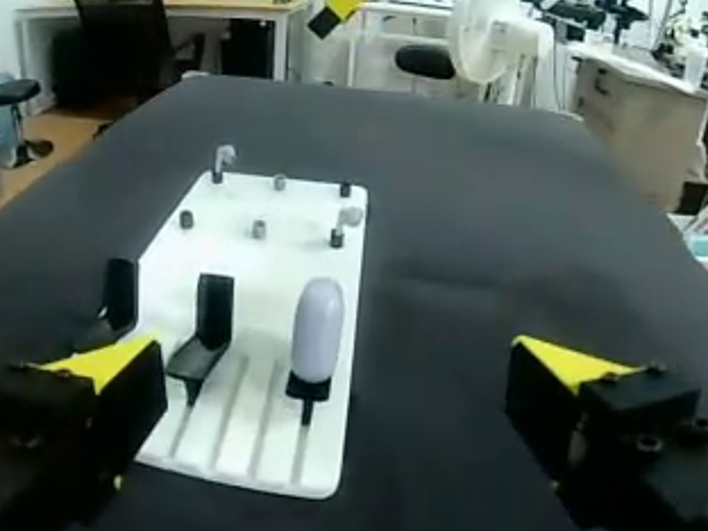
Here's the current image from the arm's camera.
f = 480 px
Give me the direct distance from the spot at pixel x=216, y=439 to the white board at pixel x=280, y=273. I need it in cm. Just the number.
13.8
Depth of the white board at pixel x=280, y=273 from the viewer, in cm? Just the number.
32.8
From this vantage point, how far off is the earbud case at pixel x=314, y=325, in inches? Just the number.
8.8
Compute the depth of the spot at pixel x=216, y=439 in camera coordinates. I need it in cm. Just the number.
21.7
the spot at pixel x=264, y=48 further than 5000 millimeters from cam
No
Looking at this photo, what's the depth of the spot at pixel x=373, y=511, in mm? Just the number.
199
